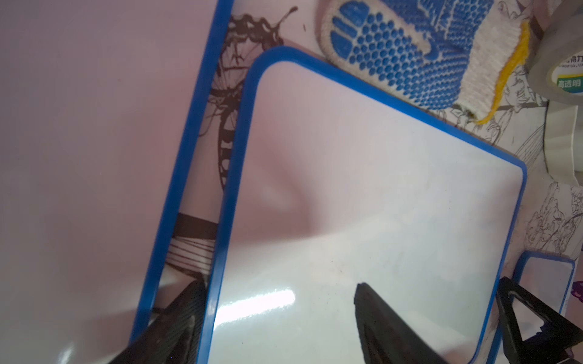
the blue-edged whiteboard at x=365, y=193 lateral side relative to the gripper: right
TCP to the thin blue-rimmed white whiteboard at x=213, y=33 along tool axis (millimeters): 33
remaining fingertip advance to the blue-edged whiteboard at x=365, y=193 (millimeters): 44
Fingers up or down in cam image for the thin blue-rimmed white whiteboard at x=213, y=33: up
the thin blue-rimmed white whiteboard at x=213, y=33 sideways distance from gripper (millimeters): left 27
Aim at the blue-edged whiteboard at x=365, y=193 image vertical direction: up
